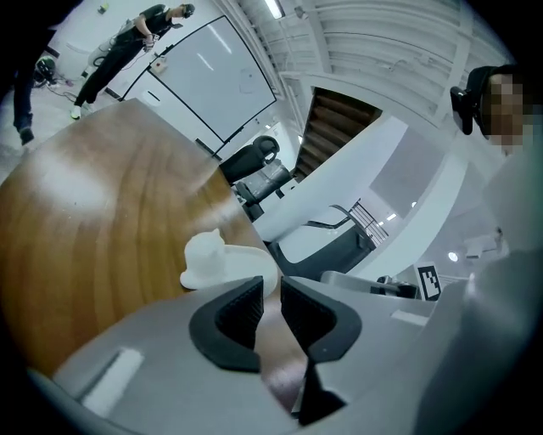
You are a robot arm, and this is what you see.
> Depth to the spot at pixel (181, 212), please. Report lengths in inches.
8.7 in.
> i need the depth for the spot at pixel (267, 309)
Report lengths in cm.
23.3 cm.
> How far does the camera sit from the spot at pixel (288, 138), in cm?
366.6 cm.
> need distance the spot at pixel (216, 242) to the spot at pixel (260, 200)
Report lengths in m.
2.189 m.
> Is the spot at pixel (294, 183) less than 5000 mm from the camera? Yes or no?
Yes.
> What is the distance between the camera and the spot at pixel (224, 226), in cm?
33.4 cm.
